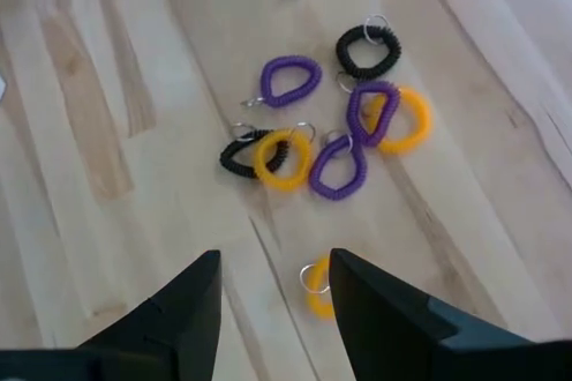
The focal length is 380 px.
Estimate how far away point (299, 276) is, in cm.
30.5
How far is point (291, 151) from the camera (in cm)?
32.2
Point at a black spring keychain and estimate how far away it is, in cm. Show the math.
Location: (381, 36)
Edges: (342, 67), (394, 34)
Span in the image = sqrt((394 - 342)**2 + (67 - 34)**2) = 62 px
Physical span ~ 5.1 cm
Distance from the camera = focal length * physical span / span in the image = 380 * 5.1 / 62 = 31.3 cm
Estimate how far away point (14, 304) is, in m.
0.355
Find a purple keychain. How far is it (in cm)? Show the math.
Location: (293, 61)
Edges: (270, 61), (288, 103)
Span in the image = sqrt((288 - 270)**2 + (103 - 61)**2) = 46 px
Physical span ~ 4.1 cm
Distance from the camera = focal length * physical span / span in the image = 380 * 4.1 / 46 = 33.9 cm
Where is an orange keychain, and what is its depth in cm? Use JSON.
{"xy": [401, 146], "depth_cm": 30.0}
